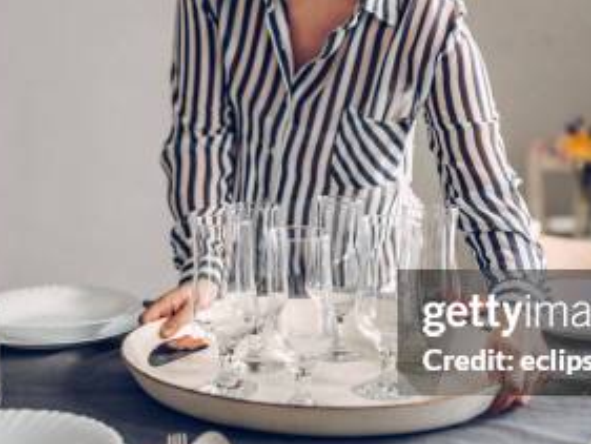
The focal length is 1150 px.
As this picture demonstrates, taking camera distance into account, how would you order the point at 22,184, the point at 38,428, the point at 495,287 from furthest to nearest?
the point at 22,184, the point at 495,287, the point at 38,428

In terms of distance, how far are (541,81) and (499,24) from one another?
0.74 feet

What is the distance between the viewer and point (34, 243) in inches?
146

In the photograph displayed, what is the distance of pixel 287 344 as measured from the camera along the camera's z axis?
1.19 m

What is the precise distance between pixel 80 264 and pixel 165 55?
73 cm

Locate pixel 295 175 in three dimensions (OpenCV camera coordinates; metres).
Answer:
(0.00, -0.07, 1.79)

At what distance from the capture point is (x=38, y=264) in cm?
372

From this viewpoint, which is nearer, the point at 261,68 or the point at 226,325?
the point at 226,325

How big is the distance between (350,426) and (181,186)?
0.69 m

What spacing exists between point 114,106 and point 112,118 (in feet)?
0.13

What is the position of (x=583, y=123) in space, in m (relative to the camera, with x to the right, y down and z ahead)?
(0.89, -0.30, 3.56)

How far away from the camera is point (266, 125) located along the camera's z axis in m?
1.78

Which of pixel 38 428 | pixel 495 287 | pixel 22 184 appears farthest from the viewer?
pixel 22 184

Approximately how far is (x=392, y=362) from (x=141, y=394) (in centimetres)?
29

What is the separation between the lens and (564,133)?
11.9 ft

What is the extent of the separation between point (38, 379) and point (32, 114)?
7.84 feet

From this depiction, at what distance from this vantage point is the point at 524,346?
4.25 feet

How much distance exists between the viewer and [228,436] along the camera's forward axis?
1180 millimetres

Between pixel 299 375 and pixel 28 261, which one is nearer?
pixel 299 375

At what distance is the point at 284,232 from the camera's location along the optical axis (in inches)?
45.2

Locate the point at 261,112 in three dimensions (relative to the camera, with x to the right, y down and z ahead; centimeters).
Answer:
(-5, -17, 178)

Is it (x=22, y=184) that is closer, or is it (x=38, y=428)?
(x=38, y=428)

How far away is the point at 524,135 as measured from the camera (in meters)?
3.70
